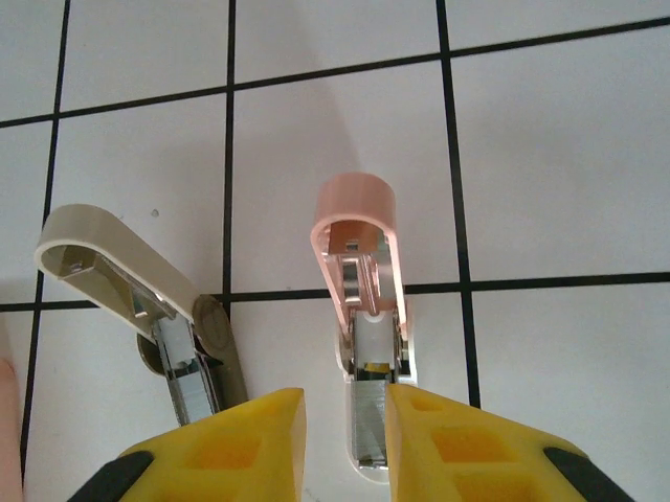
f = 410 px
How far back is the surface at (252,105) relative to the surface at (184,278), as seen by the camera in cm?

3.5 cm.

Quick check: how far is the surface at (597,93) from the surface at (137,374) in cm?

22.6 cm.

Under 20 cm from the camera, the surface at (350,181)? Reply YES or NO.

YES.

